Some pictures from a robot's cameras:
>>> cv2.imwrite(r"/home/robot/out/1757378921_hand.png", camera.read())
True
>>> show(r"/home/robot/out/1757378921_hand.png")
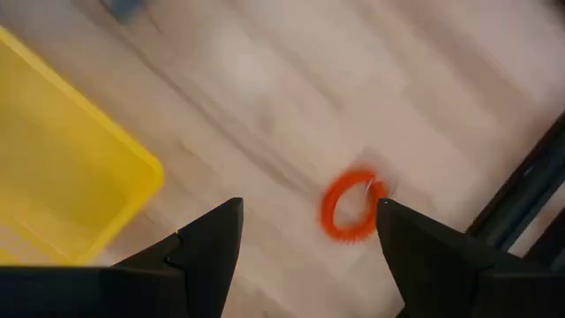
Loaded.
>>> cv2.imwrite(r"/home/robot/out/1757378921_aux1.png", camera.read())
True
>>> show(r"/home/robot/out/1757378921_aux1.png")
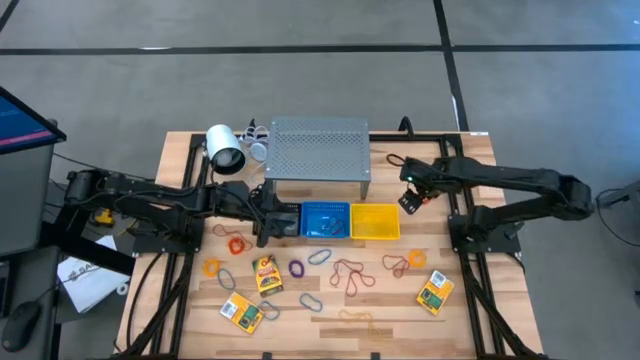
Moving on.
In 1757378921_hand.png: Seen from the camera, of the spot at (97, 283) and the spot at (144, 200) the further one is the spot at (144, 200).
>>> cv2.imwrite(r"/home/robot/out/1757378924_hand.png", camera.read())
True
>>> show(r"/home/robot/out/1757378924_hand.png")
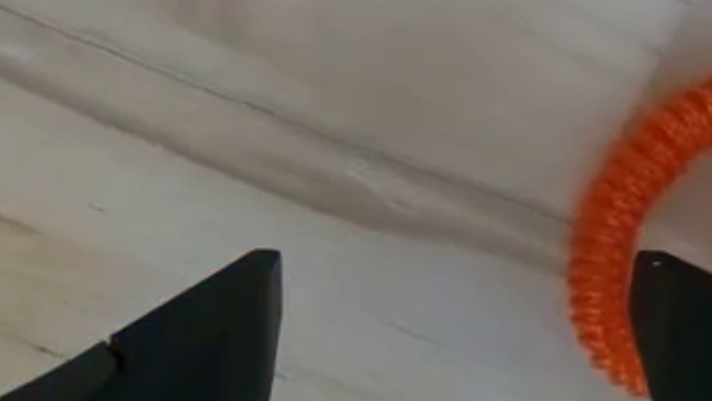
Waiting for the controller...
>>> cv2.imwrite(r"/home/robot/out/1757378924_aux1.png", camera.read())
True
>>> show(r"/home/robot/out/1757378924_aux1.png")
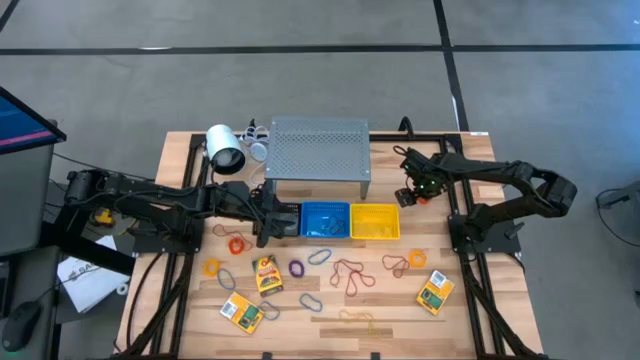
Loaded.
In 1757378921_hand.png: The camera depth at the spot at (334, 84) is 209 mm.
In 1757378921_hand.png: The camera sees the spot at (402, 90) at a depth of 216 mm.
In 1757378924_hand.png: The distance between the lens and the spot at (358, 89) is 121 mm.
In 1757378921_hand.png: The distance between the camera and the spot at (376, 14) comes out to 210 mm.
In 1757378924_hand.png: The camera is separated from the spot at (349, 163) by 126 mm.
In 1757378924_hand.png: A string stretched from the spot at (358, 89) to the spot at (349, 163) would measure 13 mm.
